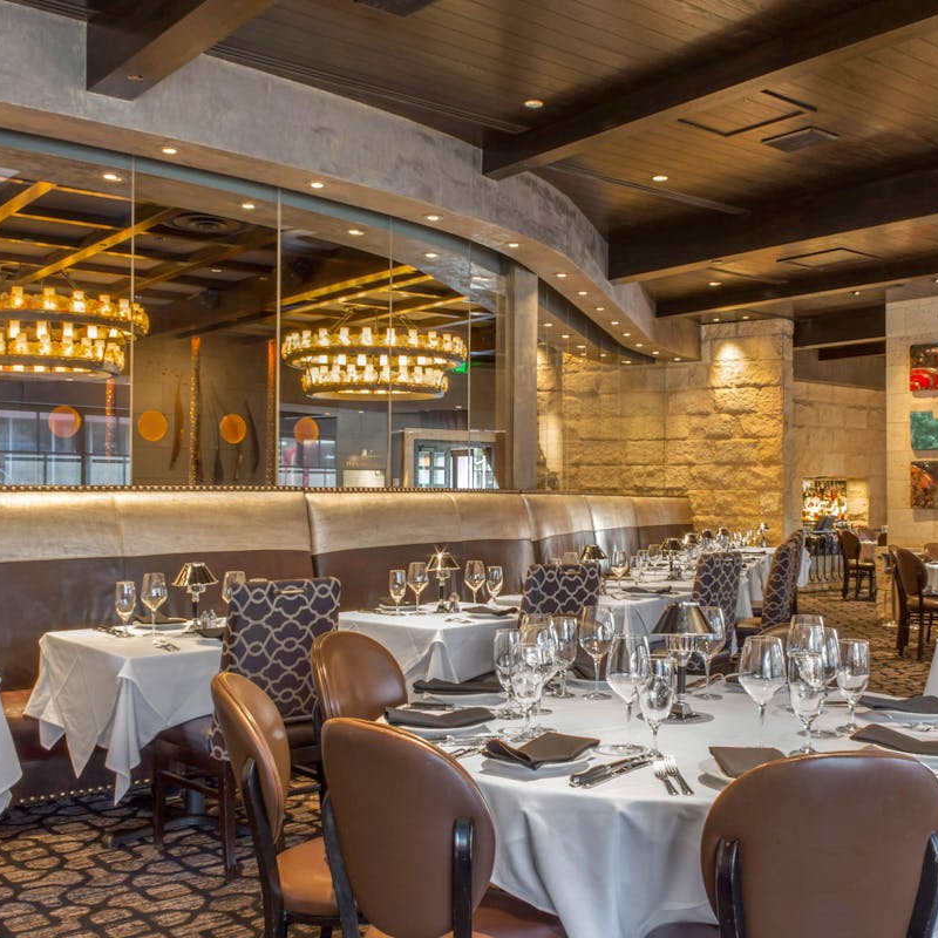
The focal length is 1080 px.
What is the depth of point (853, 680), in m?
2.408
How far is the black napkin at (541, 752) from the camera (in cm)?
225.2
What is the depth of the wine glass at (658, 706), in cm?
227.1
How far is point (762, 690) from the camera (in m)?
2.350
